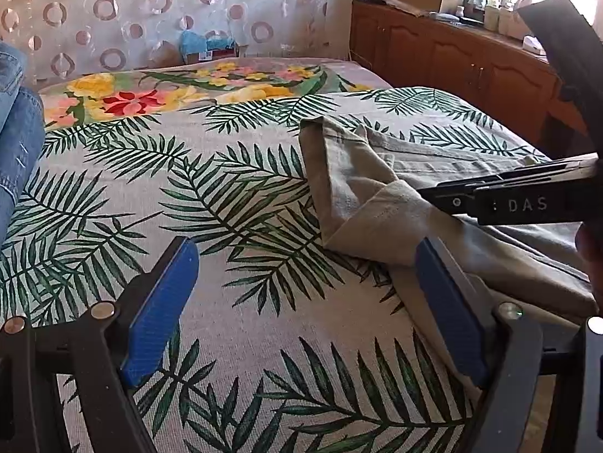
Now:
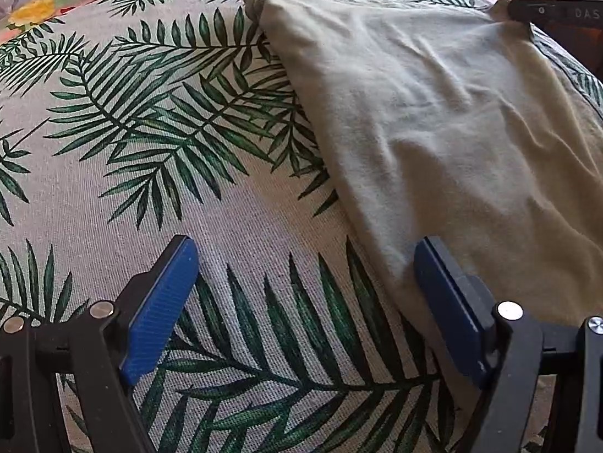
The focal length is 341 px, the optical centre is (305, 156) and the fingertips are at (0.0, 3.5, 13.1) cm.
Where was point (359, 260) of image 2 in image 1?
[421, 343]
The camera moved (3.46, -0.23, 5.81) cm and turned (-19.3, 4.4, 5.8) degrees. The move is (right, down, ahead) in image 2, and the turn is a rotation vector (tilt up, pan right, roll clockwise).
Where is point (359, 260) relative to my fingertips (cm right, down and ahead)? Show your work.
Match in image 1: (421, 343)
Lens distortion: too large to triangulate
Estimated depth ≈ 11.8 cm
Right of the camera = (x - centre x) · depth / focal length = (359 - 305) · 11.8 / 341 = 1.9 cm
Down from the camera = (y - centre y) · depth / focal length = (260 - 156) · 11.8 / 341 = 3.6 cm
Offset = (right, down, depth) - fingertips = (1.9, 3.6, 11.8) - (0.0, 3.5, 13.1) = (1.9, 0.1, -1.3) cm
Between the fingers? yes
